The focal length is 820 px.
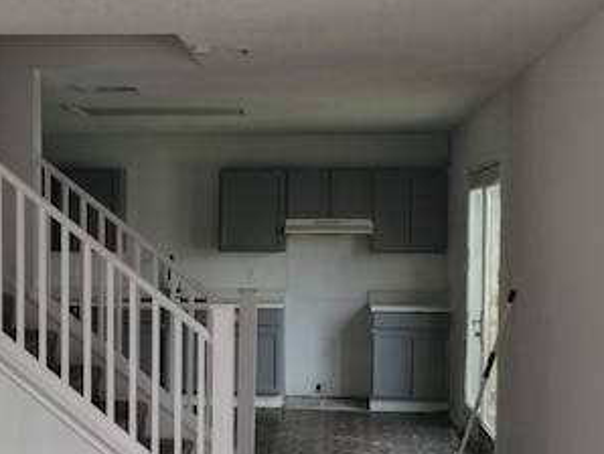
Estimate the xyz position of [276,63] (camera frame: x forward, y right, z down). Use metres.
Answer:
(4.35, -0.14, -0.85)

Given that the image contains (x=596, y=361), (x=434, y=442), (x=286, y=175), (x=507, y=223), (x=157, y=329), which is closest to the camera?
(x=596, y=361)

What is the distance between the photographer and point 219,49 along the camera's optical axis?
13.1 feet

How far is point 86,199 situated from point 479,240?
9.95 feet

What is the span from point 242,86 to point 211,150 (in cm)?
260

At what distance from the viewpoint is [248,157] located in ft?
25.0

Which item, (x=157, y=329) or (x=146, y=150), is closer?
(x=157, y=329)

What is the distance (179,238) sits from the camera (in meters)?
7.64

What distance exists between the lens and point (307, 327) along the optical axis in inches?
300

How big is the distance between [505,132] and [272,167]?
9.15 feet

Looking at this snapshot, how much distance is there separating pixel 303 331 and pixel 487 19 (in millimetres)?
4627

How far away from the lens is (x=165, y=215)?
7634mm

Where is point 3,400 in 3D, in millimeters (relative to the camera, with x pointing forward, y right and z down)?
(3493, -1320, 765)

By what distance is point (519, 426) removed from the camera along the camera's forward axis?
4.48m

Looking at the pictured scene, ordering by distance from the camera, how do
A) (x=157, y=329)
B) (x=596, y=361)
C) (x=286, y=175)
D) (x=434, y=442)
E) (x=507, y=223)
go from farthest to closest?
(x=286, y=175), (x=434, y=442), (x=507, y=223), (x=157, y=329), (x=596, y=361)

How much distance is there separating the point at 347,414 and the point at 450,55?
373cm

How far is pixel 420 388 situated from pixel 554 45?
12.9ft

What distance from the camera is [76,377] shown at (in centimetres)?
415

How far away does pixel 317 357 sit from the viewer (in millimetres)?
7606

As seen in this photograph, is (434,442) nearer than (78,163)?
Yes

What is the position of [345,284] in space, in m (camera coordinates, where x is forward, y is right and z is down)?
(7.64, 0.39, 0.54)

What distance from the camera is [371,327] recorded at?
7230 millimetres

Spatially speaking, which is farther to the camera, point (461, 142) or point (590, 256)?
point (461, 142)
